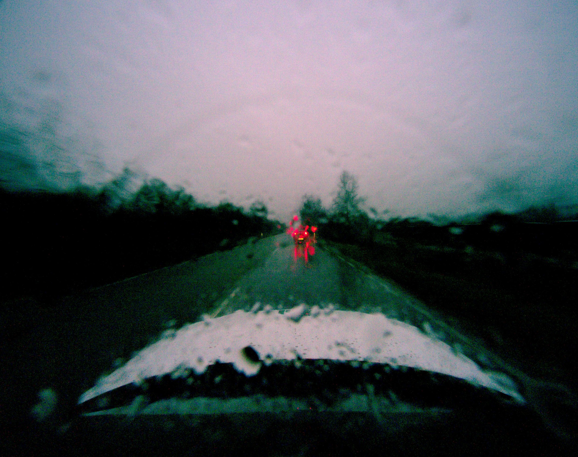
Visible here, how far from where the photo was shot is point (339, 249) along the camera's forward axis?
52.4ft

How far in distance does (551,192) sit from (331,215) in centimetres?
3982

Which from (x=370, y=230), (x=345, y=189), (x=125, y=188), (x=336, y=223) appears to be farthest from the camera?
(x=336, y=223)

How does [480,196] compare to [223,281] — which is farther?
[480,196]

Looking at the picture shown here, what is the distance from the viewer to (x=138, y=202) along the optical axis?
58.0 feet

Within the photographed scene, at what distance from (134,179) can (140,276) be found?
14.0 meters

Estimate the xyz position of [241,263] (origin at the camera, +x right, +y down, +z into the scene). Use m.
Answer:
(-2.37, 1.65, 9.97)

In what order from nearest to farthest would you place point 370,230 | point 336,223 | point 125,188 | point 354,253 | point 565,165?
point 565,165 → point 354,253 → point 125,188 → point 370,230 → point 336,223

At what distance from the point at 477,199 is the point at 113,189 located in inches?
822

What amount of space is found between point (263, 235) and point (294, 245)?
660 inches

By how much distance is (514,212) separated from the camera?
24.0 feet

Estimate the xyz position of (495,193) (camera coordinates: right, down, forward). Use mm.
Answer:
(6965, -1153, 7450)

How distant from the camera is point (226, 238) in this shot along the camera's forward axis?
27.3 metres

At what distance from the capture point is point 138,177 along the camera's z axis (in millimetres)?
17887

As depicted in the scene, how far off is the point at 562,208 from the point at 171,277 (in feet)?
38.2

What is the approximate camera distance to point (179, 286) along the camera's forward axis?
5.96 meters

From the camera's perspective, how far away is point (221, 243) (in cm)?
2365

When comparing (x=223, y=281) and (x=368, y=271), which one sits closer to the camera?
(x=223, y=281)

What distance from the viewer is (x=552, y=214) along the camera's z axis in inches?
240

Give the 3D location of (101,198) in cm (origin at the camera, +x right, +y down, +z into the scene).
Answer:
(-1049, -157, 1183)

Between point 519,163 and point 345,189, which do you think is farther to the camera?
point 345,189

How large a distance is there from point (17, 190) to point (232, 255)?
365 inches

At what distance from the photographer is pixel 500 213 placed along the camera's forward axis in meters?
7.03
